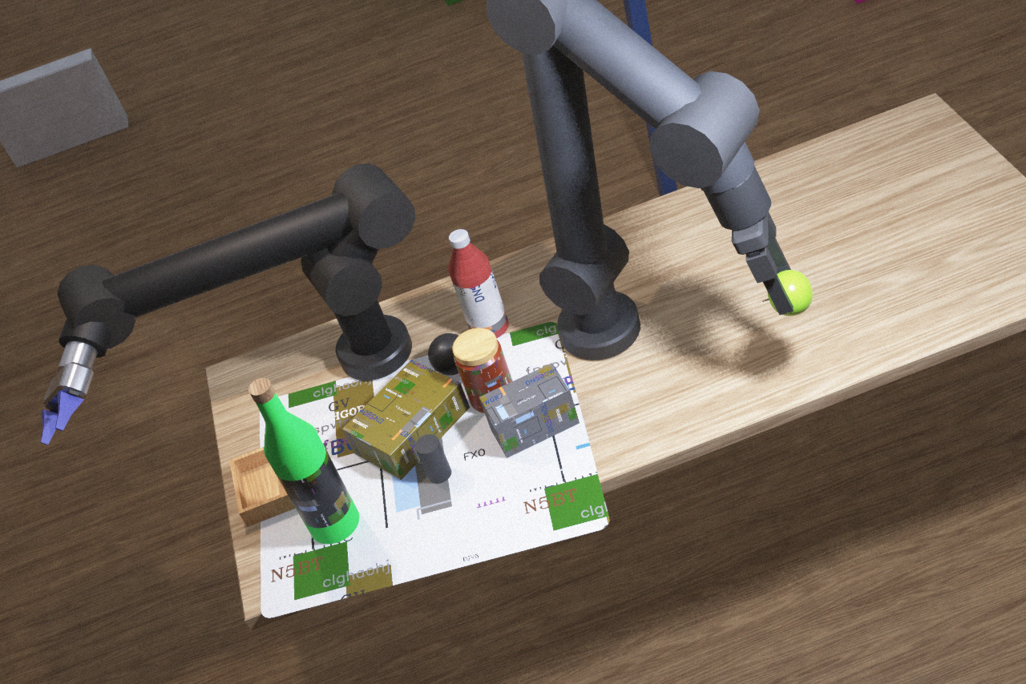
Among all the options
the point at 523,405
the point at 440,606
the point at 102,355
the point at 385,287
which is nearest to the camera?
the point at 523,405

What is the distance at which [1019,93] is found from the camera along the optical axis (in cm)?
323.3

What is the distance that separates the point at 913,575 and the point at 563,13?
137.9 cm

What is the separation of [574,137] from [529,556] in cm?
116.8

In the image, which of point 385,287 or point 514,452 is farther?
point 385,287

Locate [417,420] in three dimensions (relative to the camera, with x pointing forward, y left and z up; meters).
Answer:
(1.843, 0.142, -0.117)

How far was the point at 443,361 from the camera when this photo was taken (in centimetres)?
193.2

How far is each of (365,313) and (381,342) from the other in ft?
0.23

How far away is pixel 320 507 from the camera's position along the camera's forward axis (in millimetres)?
1735

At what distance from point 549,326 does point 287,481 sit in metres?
0.53

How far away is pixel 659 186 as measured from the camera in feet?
10.62

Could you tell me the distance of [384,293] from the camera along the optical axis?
3253 mm

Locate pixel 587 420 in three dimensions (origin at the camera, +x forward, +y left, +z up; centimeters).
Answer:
(184.7, -11.1, -11.7)

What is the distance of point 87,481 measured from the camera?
9.896ft

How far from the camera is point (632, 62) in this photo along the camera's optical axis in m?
1.49

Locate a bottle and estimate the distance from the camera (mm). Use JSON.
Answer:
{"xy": [304, 468], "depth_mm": 1679}

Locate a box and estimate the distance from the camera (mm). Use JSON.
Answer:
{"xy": [530, 410], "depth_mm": 1787}

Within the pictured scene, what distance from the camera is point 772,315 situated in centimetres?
191.1

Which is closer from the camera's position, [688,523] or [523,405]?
[523,405]
